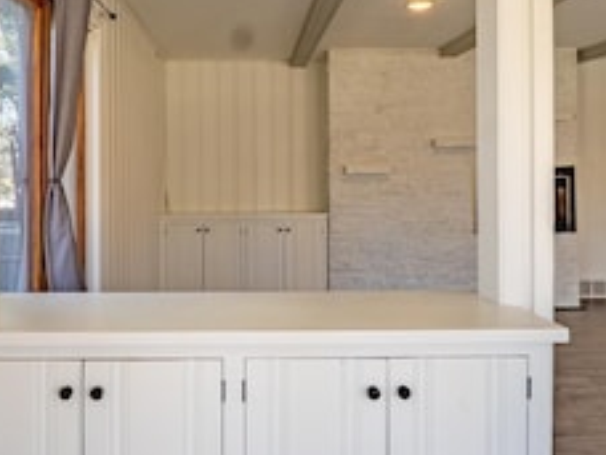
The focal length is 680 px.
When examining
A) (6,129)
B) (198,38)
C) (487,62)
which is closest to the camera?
(487,62)

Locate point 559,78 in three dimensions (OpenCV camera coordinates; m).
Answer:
(2.42, -1.47, 6.70)

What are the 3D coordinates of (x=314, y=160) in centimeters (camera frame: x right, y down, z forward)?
(9, -73, 714)

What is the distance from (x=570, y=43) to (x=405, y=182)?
193 centimetres

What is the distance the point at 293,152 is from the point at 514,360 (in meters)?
5.33

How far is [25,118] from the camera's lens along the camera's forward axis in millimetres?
2968

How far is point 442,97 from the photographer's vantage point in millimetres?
6547

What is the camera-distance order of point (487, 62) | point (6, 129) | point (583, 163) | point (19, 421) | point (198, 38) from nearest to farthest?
point (19, 421) → point (487, 62) → point (6, 129) → point (198, 38) → point (583, 163)

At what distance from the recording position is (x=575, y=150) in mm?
7033

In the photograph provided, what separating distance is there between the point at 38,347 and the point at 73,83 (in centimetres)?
159

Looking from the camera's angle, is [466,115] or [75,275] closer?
[75,275]

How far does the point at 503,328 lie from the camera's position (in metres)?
1.93

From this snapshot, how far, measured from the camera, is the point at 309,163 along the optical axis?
7.15 m

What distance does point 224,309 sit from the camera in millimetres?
2078

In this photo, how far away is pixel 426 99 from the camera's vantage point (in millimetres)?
6526

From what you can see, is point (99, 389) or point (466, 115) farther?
point (466, 115)

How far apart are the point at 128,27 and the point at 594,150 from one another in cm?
519

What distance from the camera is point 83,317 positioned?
1.97 metres

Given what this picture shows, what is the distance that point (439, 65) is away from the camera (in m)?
6.50

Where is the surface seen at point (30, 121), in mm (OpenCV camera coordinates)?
(-1270, -498, 2994)

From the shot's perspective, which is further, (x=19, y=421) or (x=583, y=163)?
(x=583, y=163)

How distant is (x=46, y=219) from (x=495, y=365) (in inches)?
80.1

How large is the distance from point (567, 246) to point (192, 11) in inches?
176
